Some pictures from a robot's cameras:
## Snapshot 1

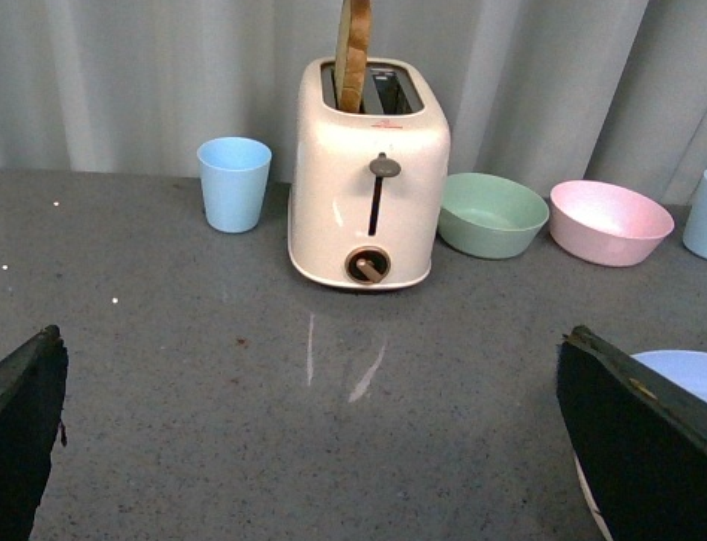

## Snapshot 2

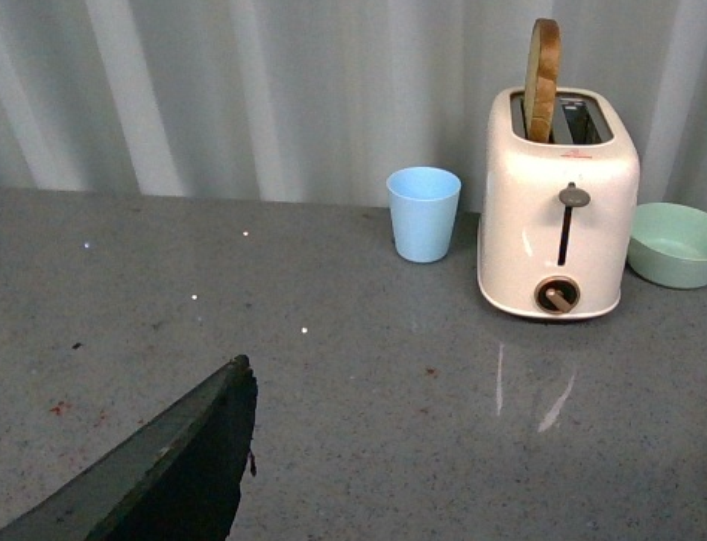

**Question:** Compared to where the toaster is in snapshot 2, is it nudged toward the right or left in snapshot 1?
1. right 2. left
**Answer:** 2

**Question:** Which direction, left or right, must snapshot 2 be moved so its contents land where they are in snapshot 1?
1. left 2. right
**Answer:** 1

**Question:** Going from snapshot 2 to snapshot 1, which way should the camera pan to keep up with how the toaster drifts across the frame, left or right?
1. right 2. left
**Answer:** 2

